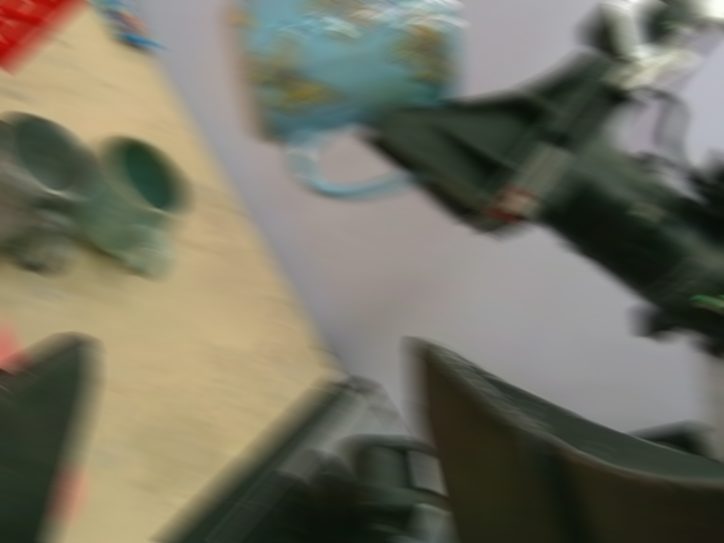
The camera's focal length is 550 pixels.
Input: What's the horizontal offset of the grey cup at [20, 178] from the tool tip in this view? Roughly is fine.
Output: Left: 18cm.
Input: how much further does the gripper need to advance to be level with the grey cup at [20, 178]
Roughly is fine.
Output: 23cm.
